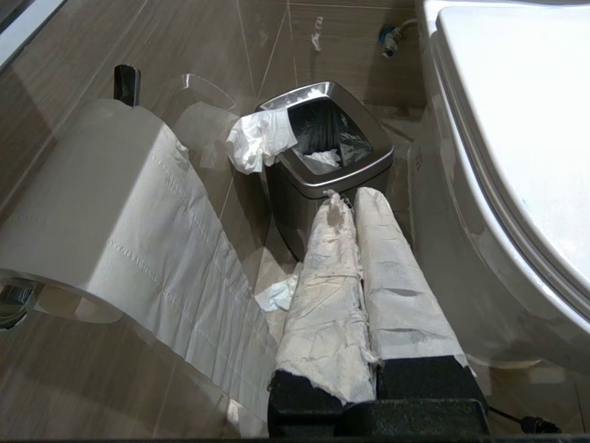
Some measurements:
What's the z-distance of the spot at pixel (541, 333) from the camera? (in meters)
0.425

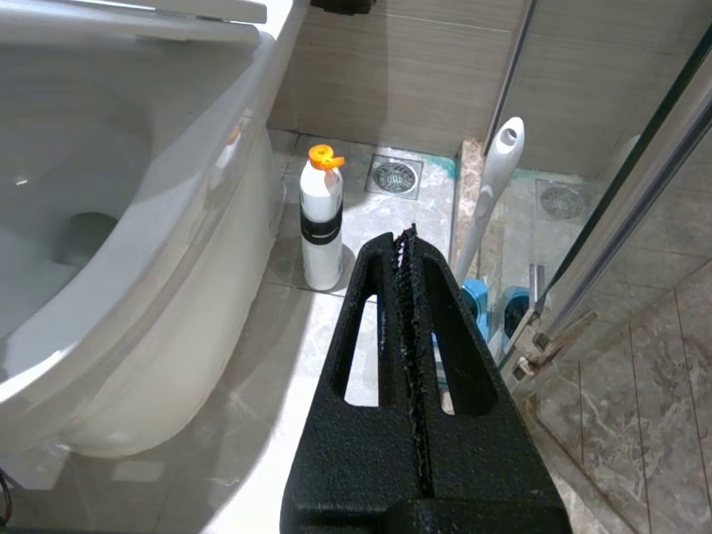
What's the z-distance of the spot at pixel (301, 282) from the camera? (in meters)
0.817

